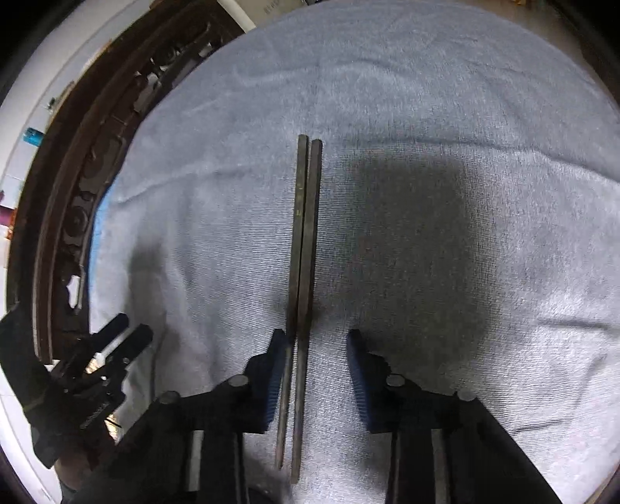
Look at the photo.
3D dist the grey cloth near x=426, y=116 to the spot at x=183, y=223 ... 21 cm
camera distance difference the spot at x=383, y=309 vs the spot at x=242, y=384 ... 4 cm
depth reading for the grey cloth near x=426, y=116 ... 12 cm
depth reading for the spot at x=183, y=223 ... 18 cm
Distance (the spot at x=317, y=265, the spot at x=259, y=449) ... 13 cm
